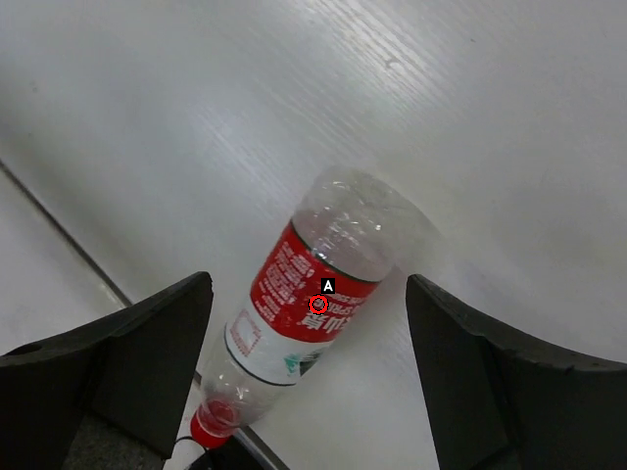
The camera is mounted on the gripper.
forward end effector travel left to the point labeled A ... 0.8 inches.
